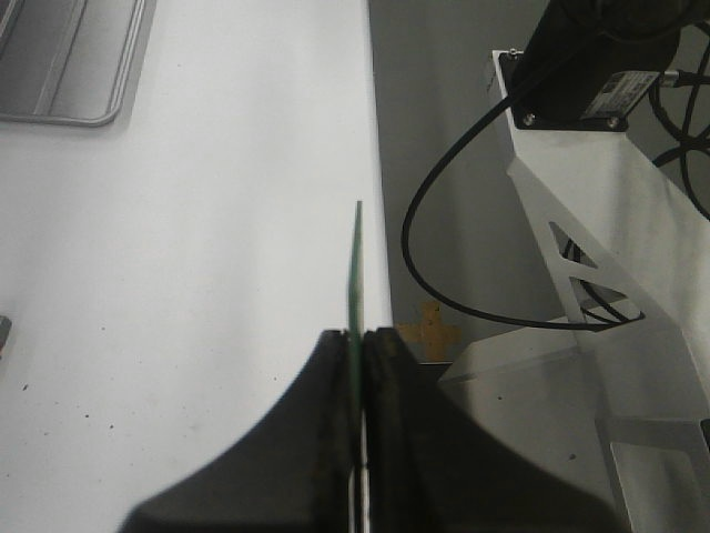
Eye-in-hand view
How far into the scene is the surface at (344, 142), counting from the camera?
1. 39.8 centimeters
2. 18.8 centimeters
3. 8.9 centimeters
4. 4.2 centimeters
1
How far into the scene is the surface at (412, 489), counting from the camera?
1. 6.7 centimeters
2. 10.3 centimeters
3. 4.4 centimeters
1
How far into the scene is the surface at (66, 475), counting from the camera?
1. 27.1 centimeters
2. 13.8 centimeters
1
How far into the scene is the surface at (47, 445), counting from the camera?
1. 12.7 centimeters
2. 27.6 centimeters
2
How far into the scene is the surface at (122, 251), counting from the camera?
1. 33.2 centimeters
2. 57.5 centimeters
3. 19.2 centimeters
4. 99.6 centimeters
1
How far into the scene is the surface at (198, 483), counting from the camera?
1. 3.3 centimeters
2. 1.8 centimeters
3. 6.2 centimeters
3
